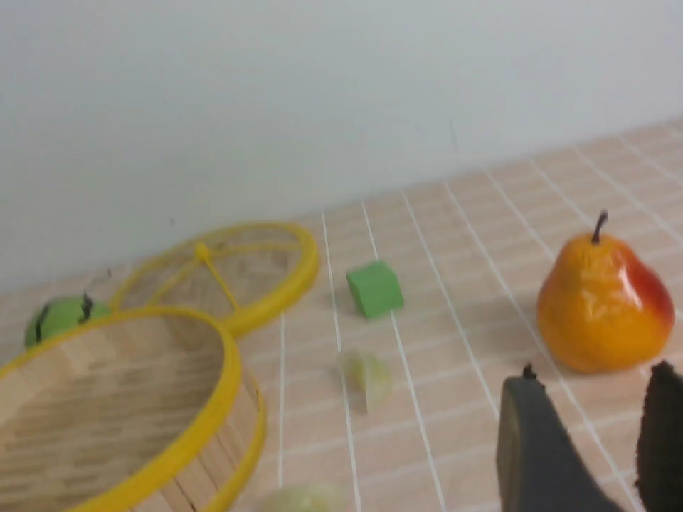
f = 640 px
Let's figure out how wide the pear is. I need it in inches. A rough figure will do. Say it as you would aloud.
Three inches
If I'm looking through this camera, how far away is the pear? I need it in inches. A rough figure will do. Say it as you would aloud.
Fifteen inches
